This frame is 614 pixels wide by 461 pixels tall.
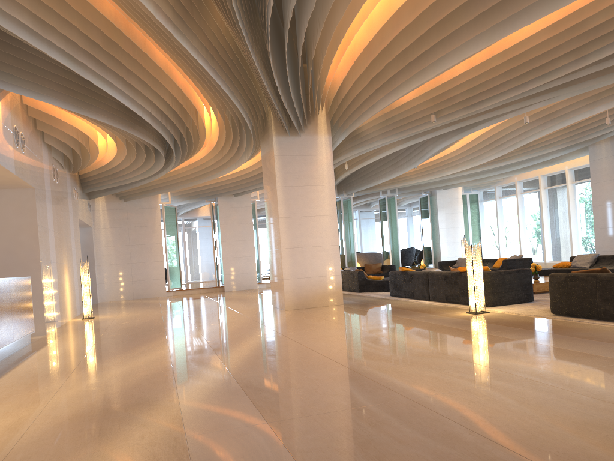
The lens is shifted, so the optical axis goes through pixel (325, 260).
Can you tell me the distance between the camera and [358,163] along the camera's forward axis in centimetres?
1528

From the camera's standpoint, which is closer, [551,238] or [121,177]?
[121,177]

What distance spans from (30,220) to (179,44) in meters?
5.05

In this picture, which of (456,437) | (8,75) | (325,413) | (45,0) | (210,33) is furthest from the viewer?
(8,75)

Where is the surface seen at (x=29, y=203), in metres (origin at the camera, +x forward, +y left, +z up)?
(9.37, 5.22, 1.02)

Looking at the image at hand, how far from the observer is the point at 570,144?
1410 cm

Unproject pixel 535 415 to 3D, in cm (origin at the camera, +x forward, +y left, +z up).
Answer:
(313, -123, -91)

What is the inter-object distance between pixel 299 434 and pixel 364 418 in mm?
452

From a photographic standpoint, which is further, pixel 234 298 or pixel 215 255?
pixel 215 255

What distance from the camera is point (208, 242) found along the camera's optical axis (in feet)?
89.4

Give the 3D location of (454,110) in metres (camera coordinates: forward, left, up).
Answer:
(10.04, -2.43, 2.85)

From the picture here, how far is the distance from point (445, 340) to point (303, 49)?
6.72m

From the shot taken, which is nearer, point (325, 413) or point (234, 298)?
point (325, 413)

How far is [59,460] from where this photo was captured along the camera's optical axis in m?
2.95

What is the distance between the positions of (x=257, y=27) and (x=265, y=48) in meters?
0.68

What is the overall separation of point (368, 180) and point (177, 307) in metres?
8.85

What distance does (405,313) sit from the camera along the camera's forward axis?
8.72 metres

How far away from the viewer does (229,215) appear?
20.0 m

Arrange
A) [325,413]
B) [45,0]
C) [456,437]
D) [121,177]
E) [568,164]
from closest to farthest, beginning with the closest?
[456,437]
[325,413]
[45,0]
[121,177]
[568,164]

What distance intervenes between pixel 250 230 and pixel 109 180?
5.99m

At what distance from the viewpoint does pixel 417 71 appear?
7671 mm

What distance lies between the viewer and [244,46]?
21.7 feet

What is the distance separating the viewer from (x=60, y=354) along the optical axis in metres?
6.95
